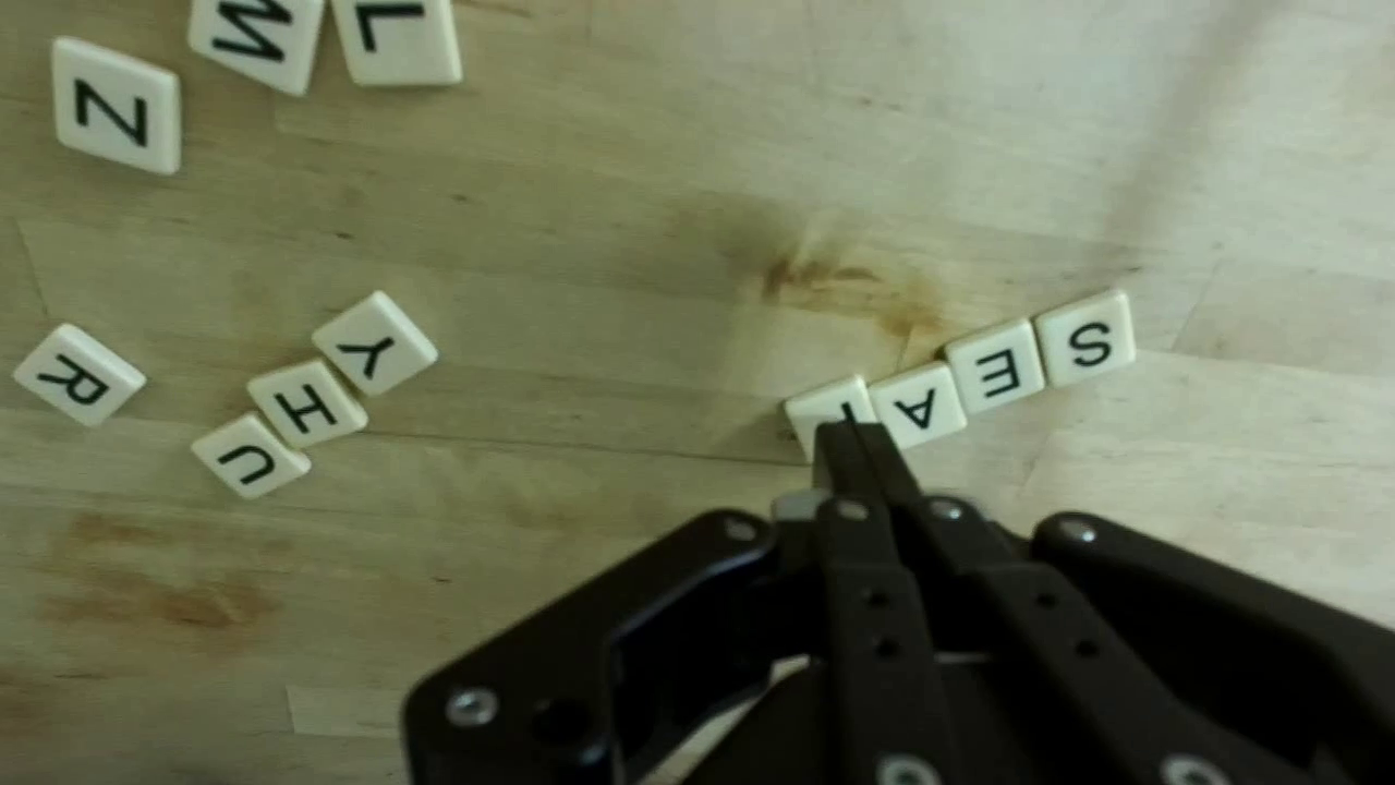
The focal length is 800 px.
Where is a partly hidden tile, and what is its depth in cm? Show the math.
Pixel: (823, 407)
Edges: (794, 431), (869, 394)
Apparent size = √((869 - 794)² + (431 - 394)²) = 84 px
True size ≈ 1.9 cm
Depth = focal length · true size / apparent size = 800 · 1.9 / 84 = 18.1 cm
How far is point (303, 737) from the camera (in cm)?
24.8
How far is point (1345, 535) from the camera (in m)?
0.215
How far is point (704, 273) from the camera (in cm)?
16.6
